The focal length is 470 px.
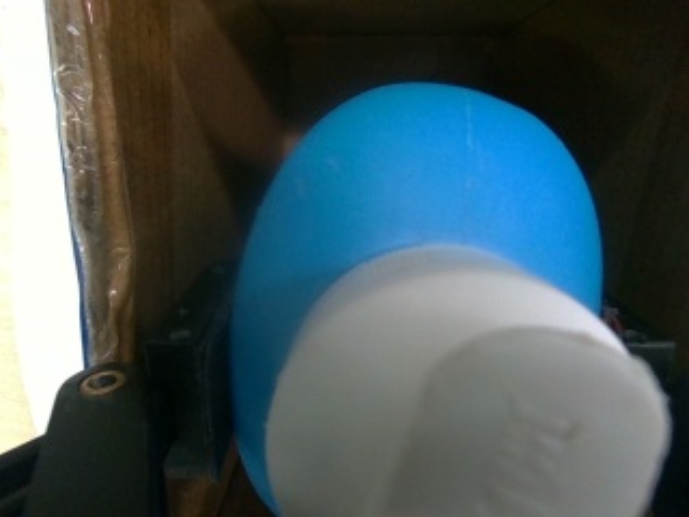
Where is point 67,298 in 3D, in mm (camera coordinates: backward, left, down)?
(-246, 147, 21)

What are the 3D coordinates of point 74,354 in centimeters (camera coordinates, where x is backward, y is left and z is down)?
(-25.3, 14.8, 5.3)

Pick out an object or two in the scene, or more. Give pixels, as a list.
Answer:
- thick white cap [485, 388]
- blue rounded bottle [420, 203]

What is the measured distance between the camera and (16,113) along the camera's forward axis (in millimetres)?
224

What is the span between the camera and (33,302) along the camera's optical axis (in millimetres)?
251

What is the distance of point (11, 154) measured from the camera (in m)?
0.229

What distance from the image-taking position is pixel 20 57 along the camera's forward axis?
0.216 m

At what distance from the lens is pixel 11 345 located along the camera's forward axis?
0.879 feet

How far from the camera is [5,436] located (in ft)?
0.926

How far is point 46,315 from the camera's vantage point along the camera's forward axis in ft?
0.824

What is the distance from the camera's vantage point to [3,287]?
0.259m
